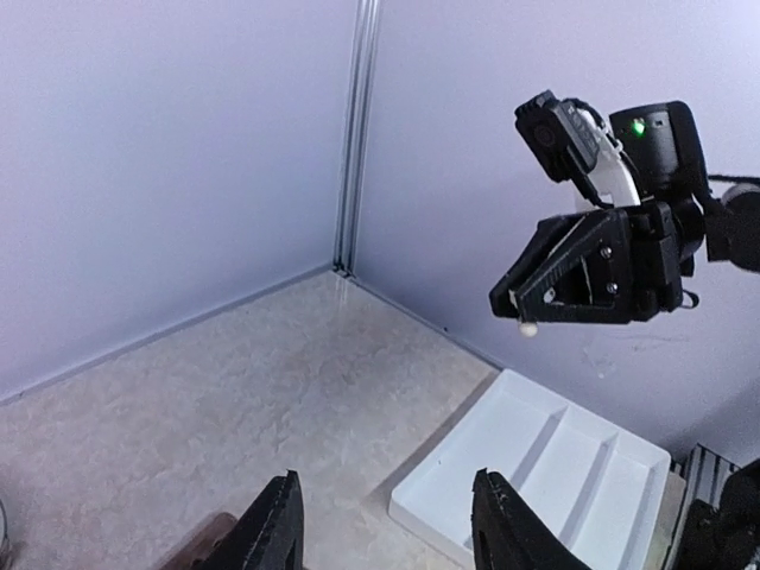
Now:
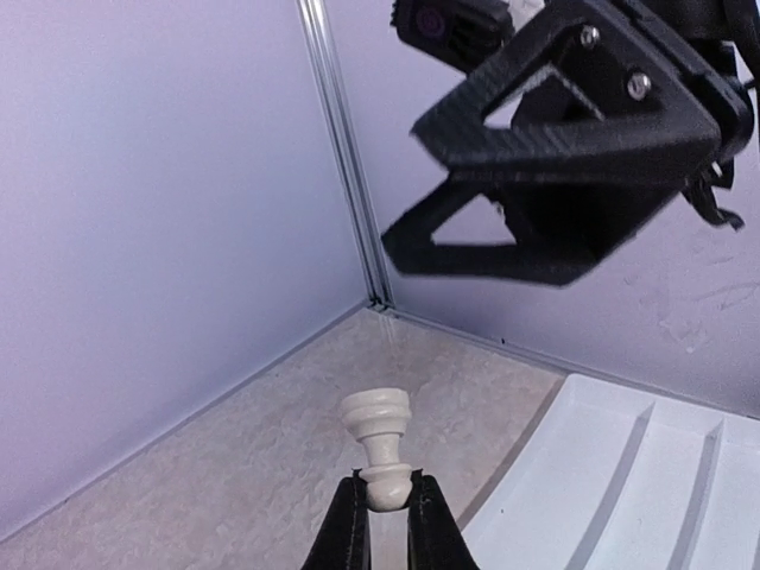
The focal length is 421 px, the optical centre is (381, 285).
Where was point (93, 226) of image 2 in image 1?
[125, 134]
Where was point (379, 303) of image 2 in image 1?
[342, 269]
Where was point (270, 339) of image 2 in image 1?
[244, 277]
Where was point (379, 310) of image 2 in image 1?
[343, 276]
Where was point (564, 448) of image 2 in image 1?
[491, 425]
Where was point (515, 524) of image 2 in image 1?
[449, 474]
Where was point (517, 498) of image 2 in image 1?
[451, 454]
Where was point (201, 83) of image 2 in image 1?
[259, 32]
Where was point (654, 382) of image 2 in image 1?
[565, 395]
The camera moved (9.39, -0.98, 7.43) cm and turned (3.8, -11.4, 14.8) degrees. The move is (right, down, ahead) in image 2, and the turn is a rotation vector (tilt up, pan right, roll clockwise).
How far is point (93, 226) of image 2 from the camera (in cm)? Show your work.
Same point in image 1: (125, 134)
Lens distortion: too large to triangulate
Depth by eye ≈ 43.5 cm
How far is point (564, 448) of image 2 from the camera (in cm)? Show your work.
Same point in image 1: (491, 425)
Lens distortion: too large to triangulate
Depth by eye ≈ 37.7 cm
